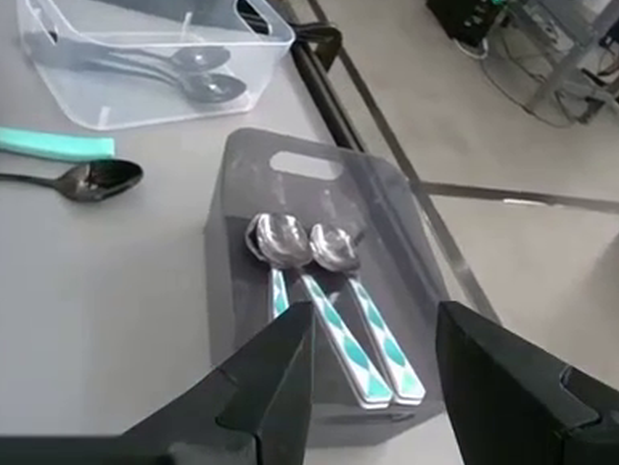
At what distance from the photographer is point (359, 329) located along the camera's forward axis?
302 mm

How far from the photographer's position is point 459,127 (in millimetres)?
2581

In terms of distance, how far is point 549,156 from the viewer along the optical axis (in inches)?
109.84

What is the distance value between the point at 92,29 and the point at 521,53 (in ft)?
11.823

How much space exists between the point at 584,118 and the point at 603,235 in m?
1.152

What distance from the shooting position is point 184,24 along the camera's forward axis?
0.542 metres

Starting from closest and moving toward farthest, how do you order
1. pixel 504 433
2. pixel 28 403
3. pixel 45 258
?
pixel 504 433
pixel 28 403
pixel 45 258

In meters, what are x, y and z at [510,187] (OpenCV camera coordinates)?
(0.946, -0.211, 2.402)

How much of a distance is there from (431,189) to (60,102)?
6.112 feet

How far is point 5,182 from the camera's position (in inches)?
13.73

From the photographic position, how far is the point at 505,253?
205.5 centimetres

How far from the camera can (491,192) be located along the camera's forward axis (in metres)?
2.304

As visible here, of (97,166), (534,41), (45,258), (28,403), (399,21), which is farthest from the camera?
(534,41)

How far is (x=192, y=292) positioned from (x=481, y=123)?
265.1 centimetres

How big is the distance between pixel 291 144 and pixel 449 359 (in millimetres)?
281

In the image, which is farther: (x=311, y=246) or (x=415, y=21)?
(x=415, y=21)

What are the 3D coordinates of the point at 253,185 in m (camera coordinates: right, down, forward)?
(-0.040, -0.033, 0.379)

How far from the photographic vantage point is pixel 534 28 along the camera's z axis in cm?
346.2

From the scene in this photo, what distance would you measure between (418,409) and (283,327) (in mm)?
199

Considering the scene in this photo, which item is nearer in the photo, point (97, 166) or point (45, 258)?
point (45, 258)

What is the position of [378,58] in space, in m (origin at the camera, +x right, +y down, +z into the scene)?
(0.367, -0.908, 2.727)

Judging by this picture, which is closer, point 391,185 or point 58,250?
point 58,250

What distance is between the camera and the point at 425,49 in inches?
120.79
